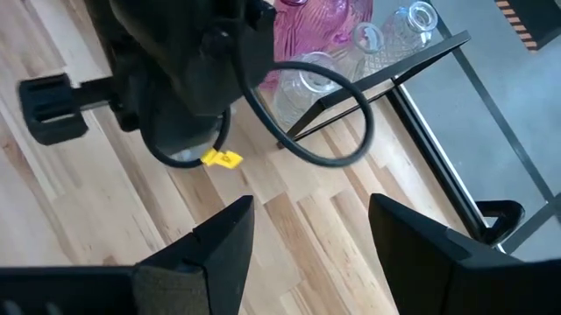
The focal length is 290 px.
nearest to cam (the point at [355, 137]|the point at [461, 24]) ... the point at [355, 137]
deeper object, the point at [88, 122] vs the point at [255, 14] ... the point at [88, 122]
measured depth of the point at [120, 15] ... 14.1 centimeters
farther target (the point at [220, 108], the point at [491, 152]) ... the point at [491, 152]
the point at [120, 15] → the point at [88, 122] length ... 28.4 centimeters
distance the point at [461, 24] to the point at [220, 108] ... 212.0 centimeters
